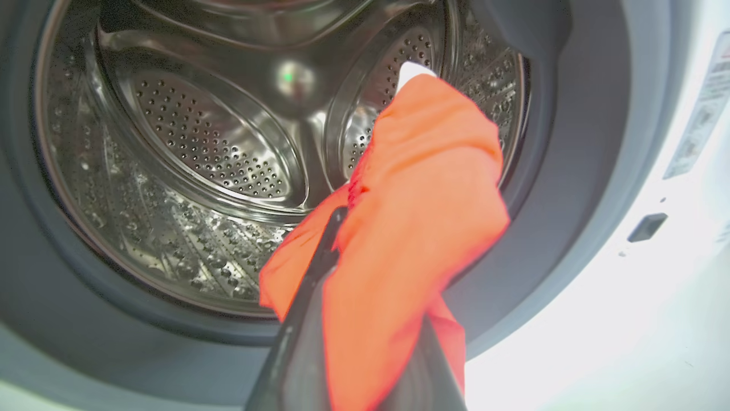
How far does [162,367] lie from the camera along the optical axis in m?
0.169

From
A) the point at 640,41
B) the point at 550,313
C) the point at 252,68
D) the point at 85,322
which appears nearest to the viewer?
the point at 640,41

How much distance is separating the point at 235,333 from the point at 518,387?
269 mm

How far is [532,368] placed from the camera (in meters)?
0.264

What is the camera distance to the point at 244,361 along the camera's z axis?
0.714 ft

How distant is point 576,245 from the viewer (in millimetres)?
183

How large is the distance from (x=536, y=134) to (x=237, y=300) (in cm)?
29.8

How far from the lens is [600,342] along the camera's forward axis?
24.0 cm

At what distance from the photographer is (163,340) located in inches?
7.20

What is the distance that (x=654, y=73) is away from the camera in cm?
11.4

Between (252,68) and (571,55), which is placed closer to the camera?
(571,55)

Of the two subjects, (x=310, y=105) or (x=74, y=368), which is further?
(x=310, y=105)

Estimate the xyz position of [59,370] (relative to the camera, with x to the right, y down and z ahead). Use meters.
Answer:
(-0.160, 0.090, 0.138)

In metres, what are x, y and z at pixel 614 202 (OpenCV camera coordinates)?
(0.146, 0.002, 0.160)

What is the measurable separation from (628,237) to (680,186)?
0.141ft

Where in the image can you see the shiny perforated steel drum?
(199, 143)

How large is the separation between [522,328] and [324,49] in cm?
43.3

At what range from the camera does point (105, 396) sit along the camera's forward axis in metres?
0.159
